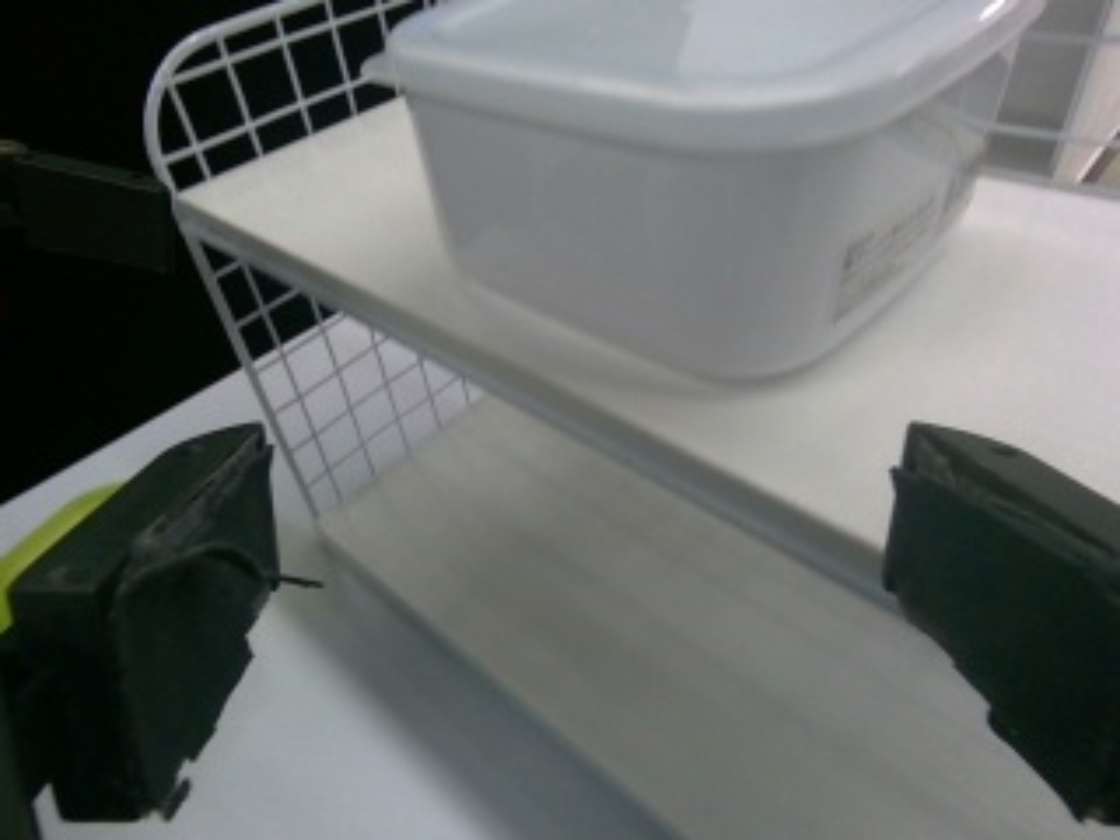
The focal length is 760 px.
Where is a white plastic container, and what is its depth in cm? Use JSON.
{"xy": [705, 155], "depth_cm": 12.6}
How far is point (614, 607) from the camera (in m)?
0.346
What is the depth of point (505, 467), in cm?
42.3
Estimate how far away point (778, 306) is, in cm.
14.6
